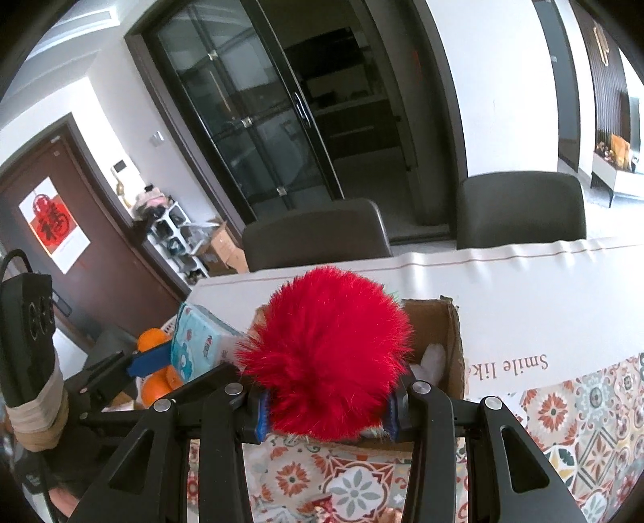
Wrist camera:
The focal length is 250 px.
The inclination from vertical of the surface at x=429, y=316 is 3 degrees.
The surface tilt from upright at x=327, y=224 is 21 degrees.
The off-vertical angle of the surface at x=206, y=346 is 64 degrees.
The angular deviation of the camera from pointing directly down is 53 degrees.
